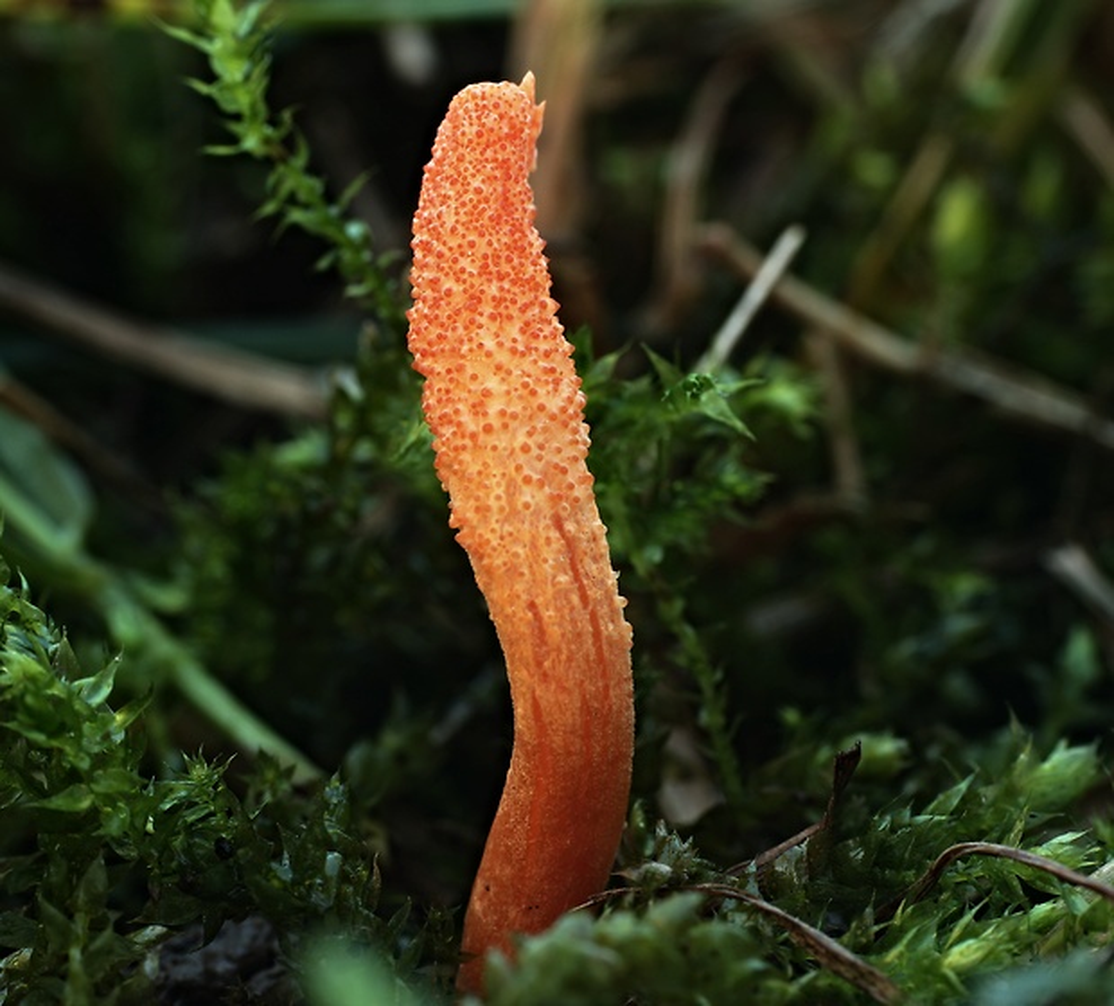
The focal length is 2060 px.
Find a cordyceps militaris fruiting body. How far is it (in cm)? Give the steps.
Pixel: (525, 514)
Opposite edges: (475, 90), (561, 909)
Span in the image = sqrt((561 - 475)**2 + (909 - 90)**2) = 824 px
Real span ~ 3.3 cm
Distance from the camera = focal length * real span / span in the image = 2060 * 3.3 / 824 = 8.2 cm
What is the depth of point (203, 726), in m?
0.11
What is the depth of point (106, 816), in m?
0.08
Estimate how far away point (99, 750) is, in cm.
8.4
